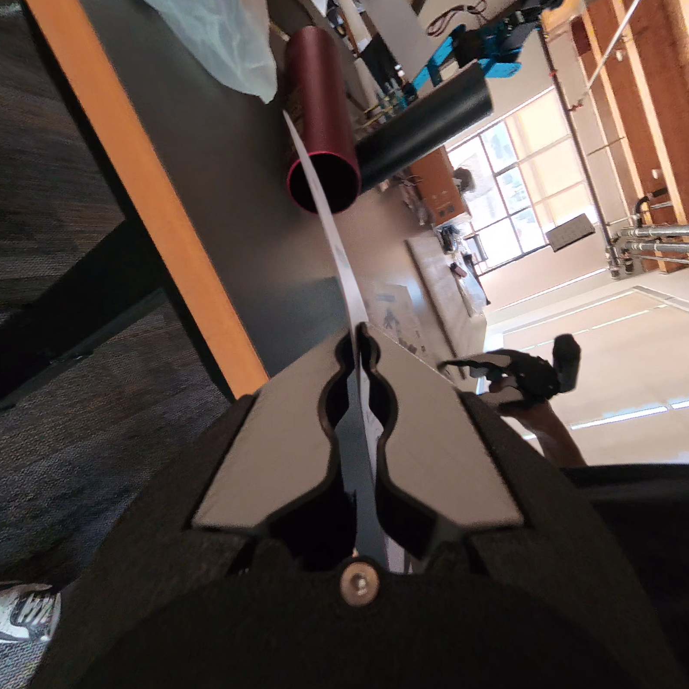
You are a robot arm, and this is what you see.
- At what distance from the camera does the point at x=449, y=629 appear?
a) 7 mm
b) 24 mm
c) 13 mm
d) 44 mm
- d
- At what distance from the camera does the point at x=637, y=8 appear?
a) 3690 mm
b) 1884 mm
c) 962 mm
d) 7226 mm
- a
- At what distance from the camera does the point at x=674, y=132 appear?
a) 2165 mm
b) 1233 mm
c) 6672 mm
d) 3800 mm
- d
